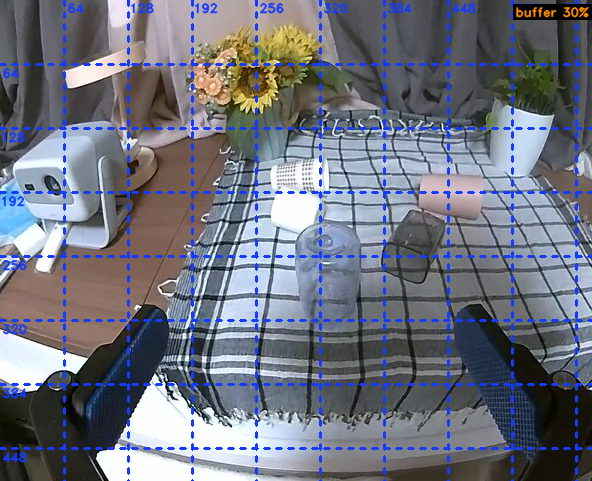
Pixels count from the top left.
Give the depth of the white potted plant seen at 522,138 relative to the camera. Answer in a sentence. From the look of it, the white potted plant seen at 522,138 is 573 mm from the camera.
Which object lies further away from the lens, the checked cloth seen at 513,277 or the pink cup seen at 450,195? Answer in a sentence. When the checked cloth seen at 513,277 and the pink cup seen at 450,195 are compared by camera distance, the farther is the pink cup.
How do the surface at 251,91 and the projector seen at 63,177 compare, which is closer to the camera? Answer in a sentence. In the depth comparison of the surface at 251,91 and the projector seen at 63,177, the closer one is the projector seen at 63,177.
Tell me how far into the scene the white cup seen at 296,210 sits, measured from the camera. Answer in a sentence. Along the camera's viewing axis, the white cup seen at 296,210 is 505 mm out.
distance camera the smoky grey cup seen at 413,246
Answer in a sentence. The camera sees the smoky grey cup seen at 413,246 at a depth of 489 mm.
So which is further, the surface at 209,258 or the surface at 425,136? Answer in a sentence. Given the surface at 209,258 and the surface at 425,136, the farther one from the lens is the surface at 425,136.
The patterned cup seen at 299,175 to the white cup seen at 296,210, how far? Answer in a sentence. The patterned cup seen at 299,175 and the white cup seen at 296,210 sit about 99 mm from each other.
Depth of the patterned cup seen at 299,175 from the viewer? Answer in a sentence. Measured from the camera, the patterned cup seen at 299,175 is 579 mm away.
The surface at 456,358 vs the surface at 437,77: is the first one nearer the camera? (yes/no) Yes.
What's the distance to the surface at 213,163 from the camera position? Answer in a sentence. The camera sees the surface at 213,163 at a depth of 737 mm.
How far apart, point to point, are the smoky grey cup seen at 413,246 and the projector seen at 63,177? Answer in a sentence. Measured point to point, the smoky grey cup seen at 413,246 and the projector seen at 63,177 are 529 mm apart.
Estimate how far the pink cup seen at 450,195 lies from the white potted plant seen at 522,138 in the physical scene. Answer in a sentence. The estimated distance from the pink cup seen at 450,195 to the white potted plant seen at 522,138 is 250 mm.
